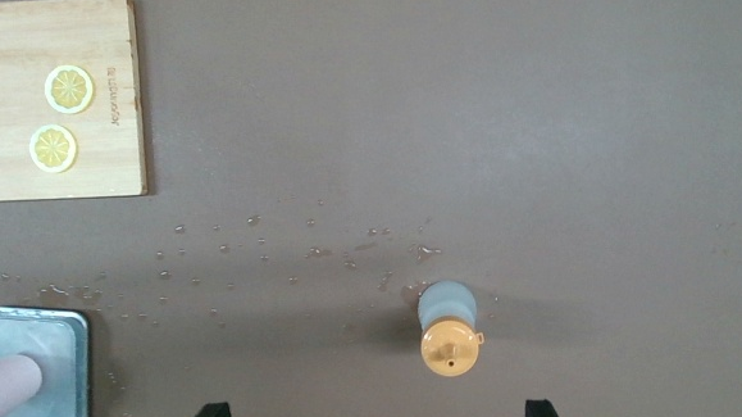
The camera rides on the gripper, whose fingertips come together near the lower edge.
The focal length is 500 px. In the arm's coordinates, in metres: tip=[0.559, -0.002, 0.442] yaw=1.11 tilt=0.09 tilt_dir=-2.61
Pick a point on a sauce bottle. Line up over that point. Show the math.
Sauce bottle: pixel (450, 334)
Going straight down, the gripper lands at: (429, 251)
Error right in the picture ≈ 0.024 m
Error up in the picture ≈ -0.057 m
Picture right, in the arm's axes = (cos(yaw), sin(yaw)) = (cos(1.11), sin(1.11)) = (0.445, 0.896)
Picture up, in the arm's axes = (-sin(yaw), cos(yaw)) = (-0.896, 0.445)
Move = error right × picture right + error up × picture up = 0.024 × (0.445, 0.896) + (-0.057) × (-0.896, 0.445) = (0.062, -0.004) m
Goal = tip + move = (0.559, -0.002) + (0.062, -0.004) = (0.621, -0.006) m
Length of the move = √(0.062² + (-0.004)²) = 0.062 m
Lined up to begin with (within 0.02 m)? 0.062 ≥ 0.02, so no
